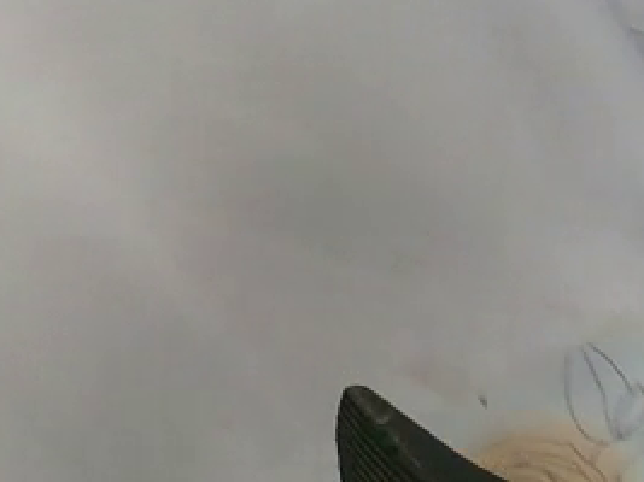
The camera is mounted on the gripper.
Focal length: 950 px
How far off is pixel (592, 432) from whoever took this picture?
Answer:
About 233 mm from the camera.
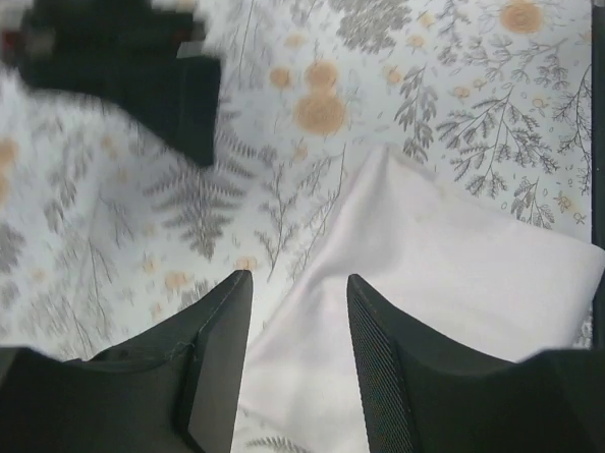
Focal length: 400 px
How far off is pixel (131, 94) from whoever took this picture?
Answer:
About 209 mm from the camera.
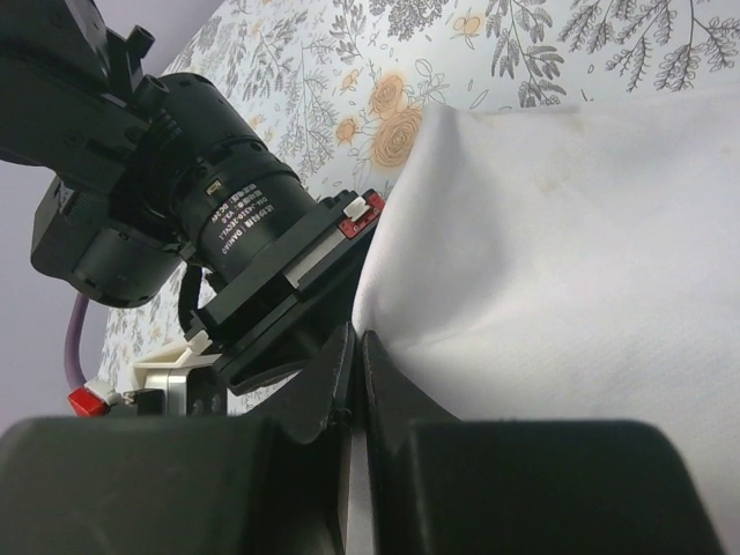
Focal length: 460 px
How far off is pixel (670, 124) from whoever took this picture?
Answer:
About 174 mm from the camera.
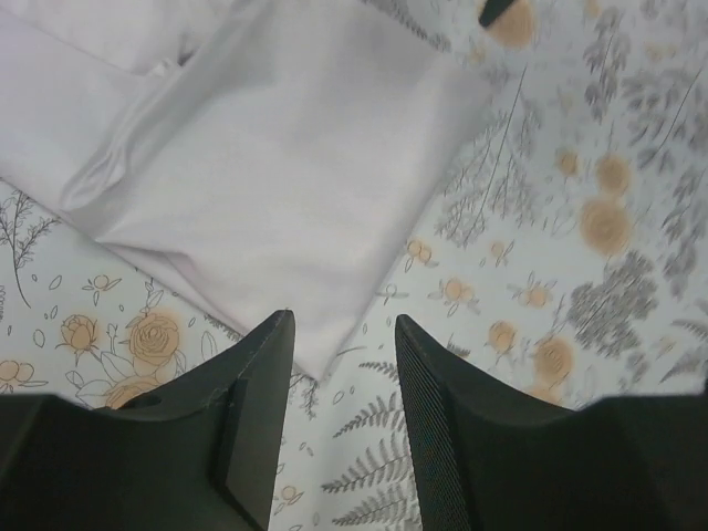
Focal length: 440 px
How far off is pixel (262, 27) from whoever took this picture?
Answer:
About 285 mm from the camera.
